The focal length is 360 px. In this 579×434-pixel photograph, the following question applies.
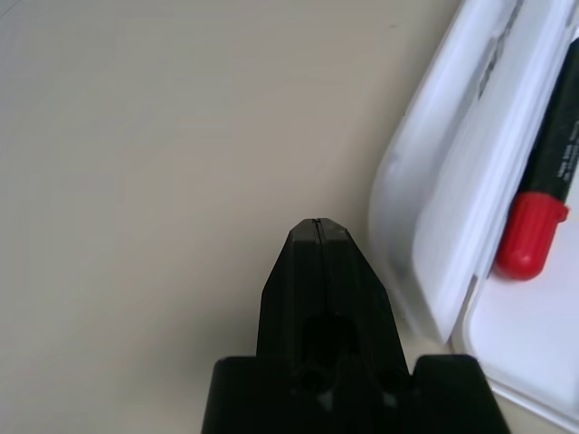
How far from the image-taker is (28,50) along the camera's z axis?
0.251 metres

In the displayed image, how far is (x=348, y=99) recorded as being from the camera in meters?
0.189

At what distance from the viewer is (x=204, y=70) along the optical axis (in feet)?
0.697

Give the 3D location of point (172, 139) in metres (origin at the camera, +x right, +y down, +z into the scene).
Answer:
(-0.063, -0.042, 0.194)

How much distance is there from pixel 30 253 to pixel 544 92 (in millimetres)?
257

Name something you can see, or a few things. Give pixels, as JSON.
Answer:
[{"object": "lid", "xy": [469, 181]}]

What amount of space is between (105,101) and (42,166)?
5.2 cm

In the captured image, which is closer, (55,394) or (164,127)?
(55,394)

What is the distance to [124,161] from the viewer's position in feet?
0.635

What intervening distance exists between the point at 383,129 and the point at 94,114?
0.168 metres

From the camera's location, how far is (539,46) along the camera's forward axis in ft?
0.529

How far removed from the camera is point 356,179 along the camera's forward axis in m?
0.167

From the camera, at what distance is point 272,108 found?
0.192 m

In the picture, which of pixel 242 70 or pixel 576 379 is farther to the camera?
pixel 242 70

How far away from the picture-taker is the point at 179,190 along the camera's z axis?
7.07 inches

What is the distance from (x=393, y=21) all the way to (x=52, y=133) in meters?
0.215

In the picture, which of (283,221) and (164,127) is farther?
(164,127)

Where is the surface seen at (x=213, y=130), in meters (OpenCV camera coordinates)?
(-0.041, -0.046, 0.192)
